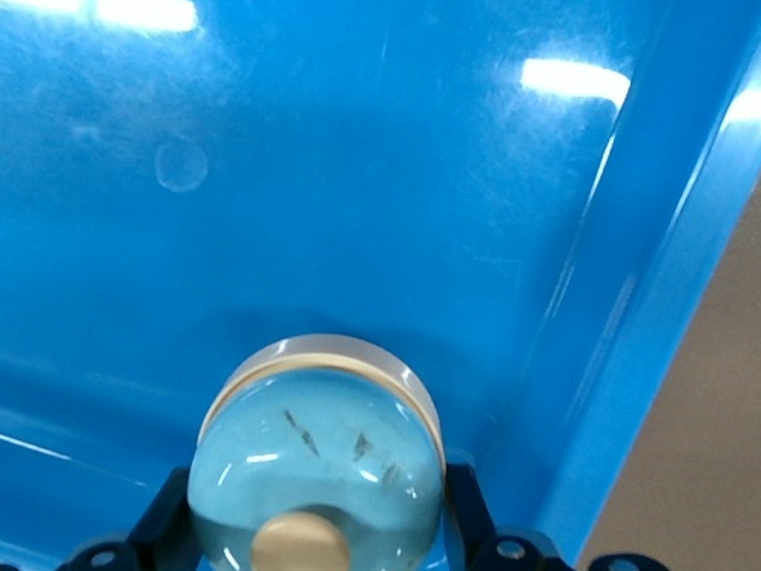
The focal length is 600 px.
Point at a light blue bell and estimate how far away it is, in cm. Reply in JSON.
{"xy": [316, 470], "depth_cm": 12.2}
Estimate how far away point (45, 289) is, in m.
0.186
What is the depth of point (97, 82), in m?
0.169
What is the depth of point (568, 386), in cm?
15.6
